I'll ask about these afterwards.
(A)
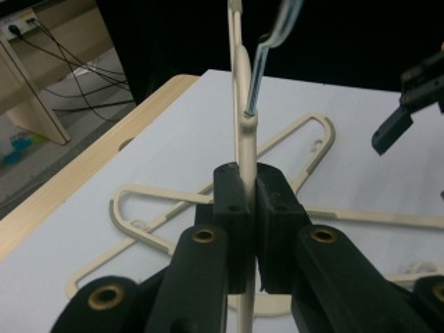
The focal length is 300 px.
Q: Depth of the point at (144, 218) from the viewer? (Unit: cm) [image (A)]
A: 38.4
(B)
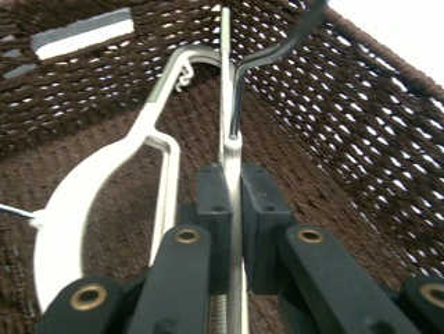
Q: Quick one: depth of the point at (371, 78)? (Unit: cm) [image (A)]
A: 88.2
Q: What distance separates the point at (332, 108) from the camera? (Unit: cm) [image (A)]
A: 47.4
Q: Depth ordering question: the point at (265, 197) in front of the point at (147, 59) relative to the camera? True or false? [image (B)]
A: true
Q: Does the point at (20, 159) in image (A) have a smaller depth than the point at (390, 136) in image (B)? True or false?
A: false
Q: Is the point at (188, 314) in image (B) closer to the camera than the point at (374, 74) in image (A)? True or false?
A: true
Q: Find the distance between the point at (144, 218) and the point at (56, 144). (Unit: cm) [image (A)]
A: 150.2
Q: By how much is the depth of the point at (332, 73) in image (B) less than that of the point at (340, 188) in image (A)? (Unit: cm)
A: 15.4
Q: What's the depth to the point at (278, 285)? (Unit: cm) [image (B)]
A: 7.9
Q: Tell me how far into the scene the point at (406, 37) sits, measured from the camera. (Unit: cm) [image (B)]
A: 36.7
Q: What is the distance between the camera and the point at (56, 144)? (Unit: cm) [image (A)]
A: 163.7
